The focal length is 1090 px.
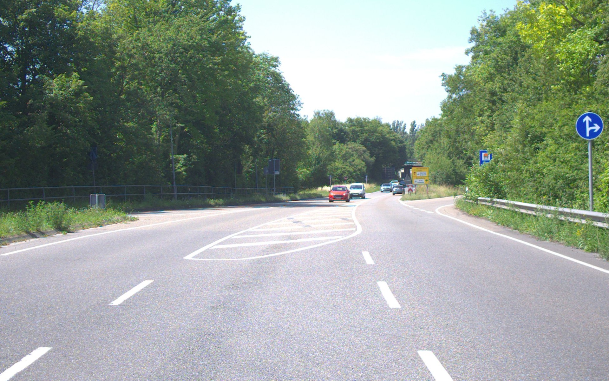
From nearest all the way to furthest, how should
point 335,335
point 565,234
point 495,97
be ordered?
point 335,335 → point 565,234 → point 495,97

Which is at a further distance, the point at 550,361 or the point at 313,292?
the point at 313,292

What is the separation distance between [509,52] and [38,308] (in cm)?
4590

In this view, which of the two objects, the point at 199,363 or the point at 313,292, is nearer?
the point at 199,363

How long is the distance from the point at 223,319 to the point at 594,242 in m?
11.9

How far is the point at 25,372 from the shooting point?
818cm

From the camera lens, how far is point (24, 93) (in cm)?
5257

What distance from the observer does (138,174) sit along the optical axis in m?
62.9

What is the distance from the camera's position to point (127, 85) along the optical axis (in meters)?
65.1

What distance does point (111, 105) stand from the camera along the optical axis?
2474 inches

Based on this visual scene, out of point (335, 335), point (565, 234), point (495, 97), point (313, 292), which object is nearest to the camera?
point (335, 335)

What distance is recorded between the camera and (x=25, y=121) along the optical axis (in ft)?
166

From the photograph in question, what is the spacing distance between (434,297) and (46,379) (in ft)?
21.1

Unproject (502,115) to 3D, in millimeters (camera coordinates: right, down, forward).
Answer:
(10020, -3558, 54478)

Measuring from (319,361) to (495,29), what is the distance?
163 ft

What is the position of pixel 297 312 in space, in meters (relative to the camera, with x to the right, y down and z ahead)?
(-0.05, 1.36, 11.76)

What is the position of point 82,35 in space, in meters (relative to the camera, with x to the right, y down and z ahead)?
(-11.61, -7.92, 57.36)

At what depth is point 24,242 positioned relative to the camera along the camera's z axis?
23679 millimetres

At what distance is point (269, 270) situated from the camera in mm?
16933

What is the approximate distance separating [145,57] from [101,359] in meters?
57.9

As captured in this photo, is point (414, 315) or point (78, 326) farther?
point (414, 315)

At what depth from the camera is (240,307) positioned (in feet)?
39.9

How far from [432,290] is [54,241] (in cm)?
1180
